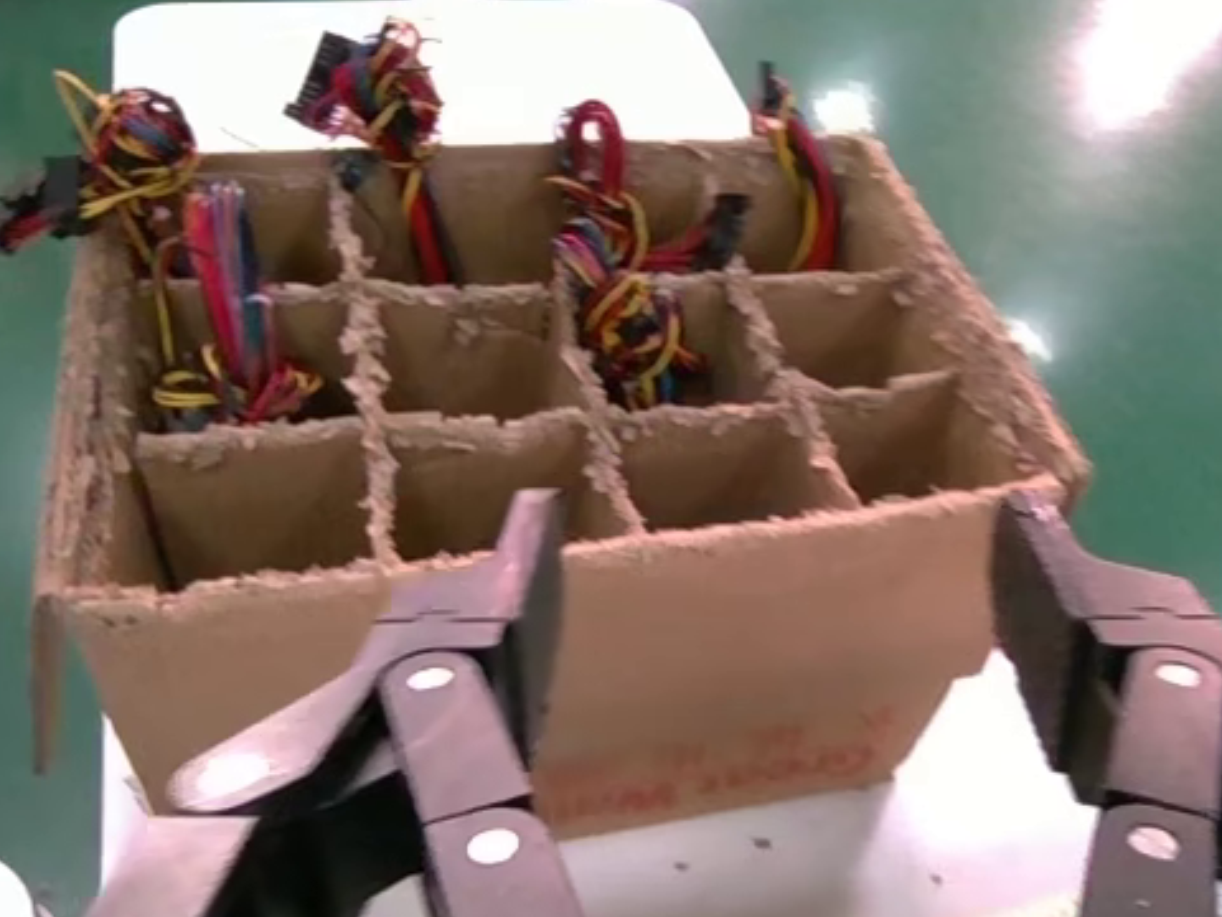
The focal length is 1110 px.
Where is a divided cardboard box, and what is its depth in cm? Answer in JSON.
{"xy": [184, 527], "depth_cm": 45.1}
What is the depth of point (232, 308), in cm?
46.5
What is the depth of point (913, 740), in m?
0.61
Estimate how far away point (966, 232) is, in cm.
228.2
